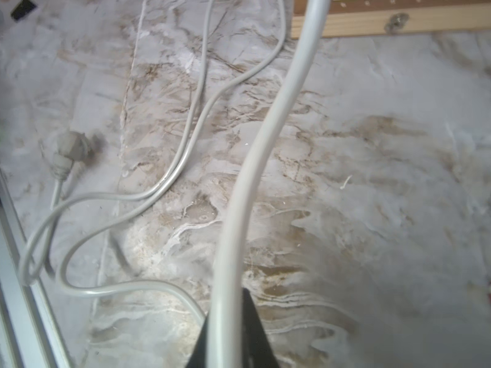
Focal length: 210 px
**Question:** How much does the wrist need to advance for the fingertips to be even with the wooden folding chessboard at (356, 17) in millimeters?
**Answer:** 234 mm

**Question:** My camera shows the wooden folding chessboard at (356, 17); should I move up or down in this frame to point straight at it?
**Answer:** up

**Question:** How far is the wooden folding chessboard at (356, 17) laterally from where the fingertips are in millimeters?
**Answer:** right by 143 mm

